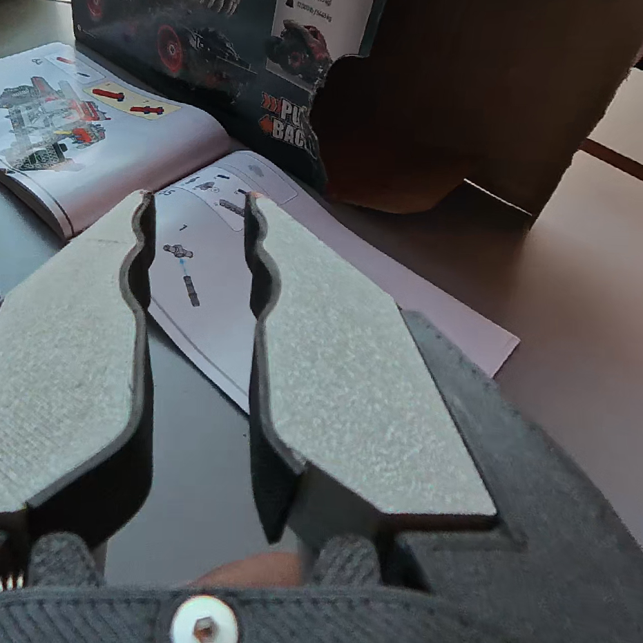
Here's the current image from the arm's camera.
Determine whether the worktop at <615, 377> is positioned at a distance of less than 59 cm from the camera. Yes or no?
yes
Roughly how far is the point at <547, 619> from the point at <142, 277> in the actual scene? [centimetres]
8.1 cm
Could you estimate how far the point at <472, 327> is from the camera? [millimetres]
295 mm
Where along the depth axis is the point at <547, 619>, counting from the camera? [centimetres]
6.5 cm
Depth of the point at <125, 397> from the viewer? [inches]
3.0 in
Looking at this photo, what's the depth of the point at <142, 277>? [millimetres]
107 mm
